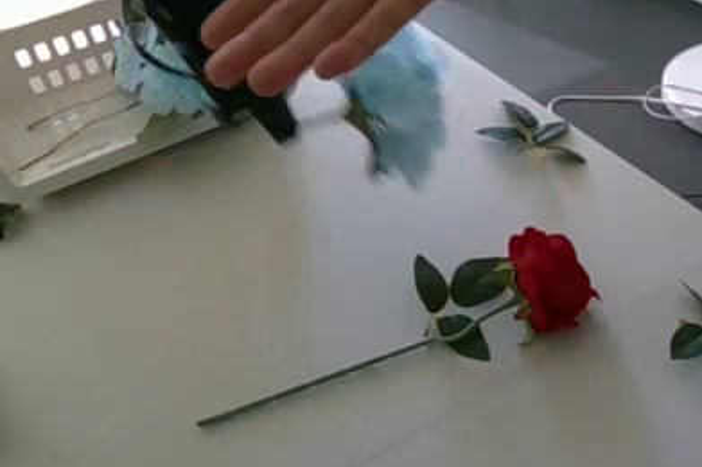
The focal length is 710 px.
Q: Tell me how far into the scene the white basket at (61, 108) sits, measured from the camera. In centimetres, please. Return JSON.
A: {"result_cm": 95.1}
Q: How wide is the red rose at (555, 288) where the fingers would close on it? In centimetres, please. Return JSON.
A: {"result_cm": 5.4}
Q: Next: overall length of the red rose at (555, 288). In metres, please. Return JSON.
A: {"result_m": 0.087}
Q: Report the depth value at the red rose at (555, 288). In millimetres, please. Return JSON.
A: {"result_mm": 567}
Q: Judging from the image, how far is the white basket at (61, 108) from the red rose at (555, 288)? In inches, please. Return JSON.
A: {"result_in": 29.0}
